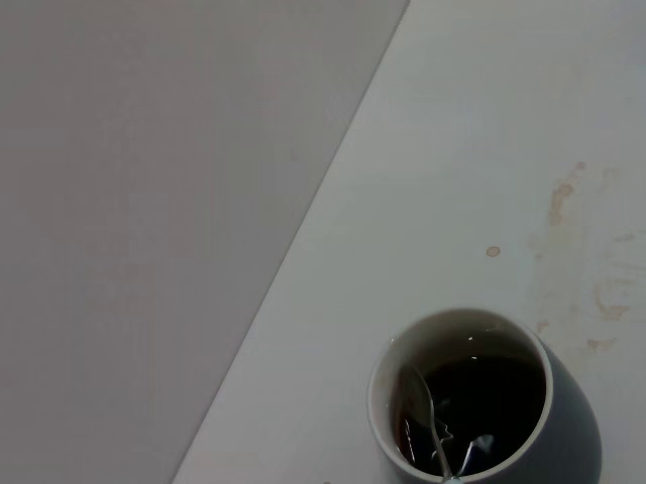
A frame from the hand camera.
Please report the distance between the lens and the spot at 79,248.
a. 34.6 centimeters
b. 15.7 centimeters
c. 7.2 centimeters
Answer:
a
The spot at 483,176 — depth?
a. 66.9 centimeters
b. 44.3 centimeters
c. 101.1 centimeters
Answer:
b
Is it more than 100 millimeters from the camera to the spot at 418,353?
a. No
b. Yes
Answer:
b
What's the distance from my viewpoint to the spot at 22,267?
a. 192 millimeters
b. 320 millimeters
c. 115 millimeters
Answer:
b
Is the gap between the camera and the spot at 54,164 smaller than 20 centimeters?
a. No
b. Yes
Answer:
a
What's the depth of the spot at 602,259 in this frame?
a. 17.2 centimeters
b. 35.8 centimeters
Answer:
b
